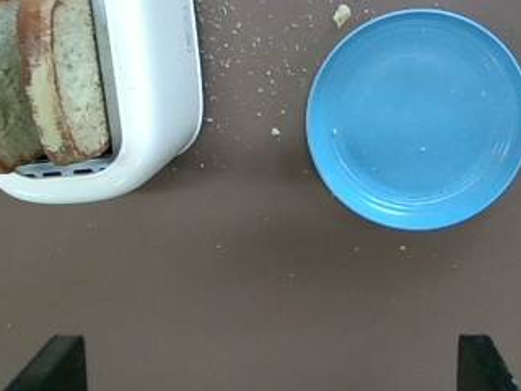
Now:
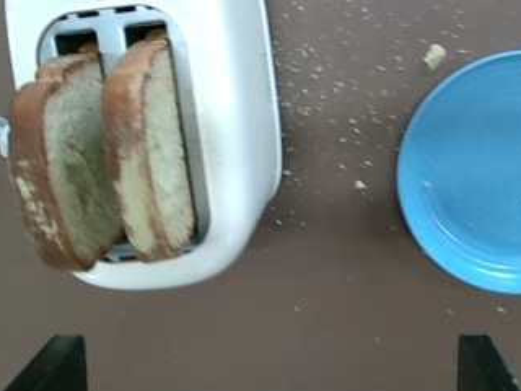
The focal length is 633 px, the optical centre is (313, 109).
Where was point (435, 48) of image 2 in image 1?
[342, 7]
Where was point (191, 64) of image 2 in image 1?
[106, 2]
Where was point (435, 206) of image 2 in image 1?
[342, 151]
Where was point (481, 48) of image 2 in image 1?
[382, 7]
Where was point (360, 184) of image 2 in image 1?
[275, 131]
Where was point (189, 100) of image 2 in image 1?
[104, 33]
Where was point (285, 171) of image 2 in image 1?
[207, 118]
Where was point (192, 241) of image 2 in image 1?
[105, 157]
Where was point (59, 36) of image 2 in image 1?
out of view
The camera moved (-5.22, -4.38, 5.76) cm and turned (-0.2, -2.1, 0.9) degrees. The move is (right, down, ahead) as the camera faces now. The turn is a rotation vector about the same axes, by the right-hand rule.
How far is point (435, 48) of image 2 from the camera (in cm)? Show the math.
In image 1: (342, 7)
Lens distortion: small
Corrected for the turn = (342, 7) rotated by (0.2, 2.1, -0.9) degrees = (364, 4)
Disparity in x = 364 - 435 = -71 px
Pixels from centre = 364 - 313 = 51 px
Depth = (focal length * move right - pixels from centre * move ahead) / disparity = (633 * (-5.22) - 51 * 5.76) / (-71) = (-3304.26 - 293.76) / (-71) = -3598.02 / (-71) = 50.7 cm
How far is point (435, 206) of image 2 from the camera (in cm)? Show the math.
In image 1: (342, 151)
Lens distortion: small
Corrected for the turn = (342, 151) rotated by (0.2, 2.1, -0.9) degrees = (366, 148)
Disparity in x = 366 - 435 = -69 px
Pixels from centre = 366 - 313 = 53 px
Depth = (focal length * move right - pixels from centre * move ahead) / disparity = (633 * (-5.22) - 53 * 5.76) / (-69) = (-3304.26 - 305.28) / (-69) = -3609.54 / (-69) = 52.3 cm
